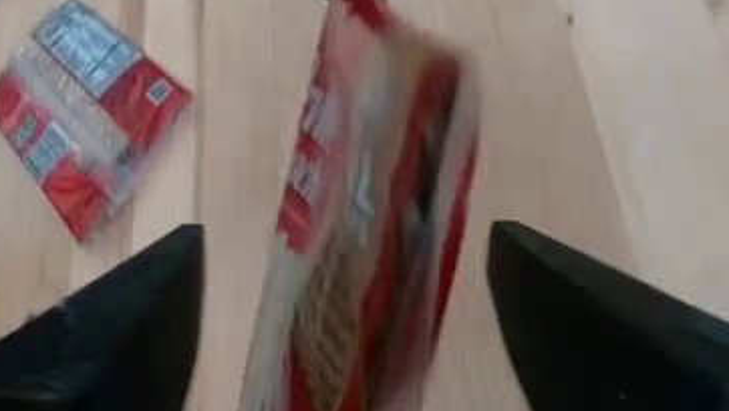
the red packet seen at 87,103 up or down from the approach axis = down
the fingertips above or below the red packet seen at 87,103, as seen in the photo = below
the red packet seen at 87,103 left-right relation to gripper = left
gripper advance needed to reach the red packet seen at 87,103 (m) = 0.279
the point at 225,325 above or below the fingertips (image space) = below
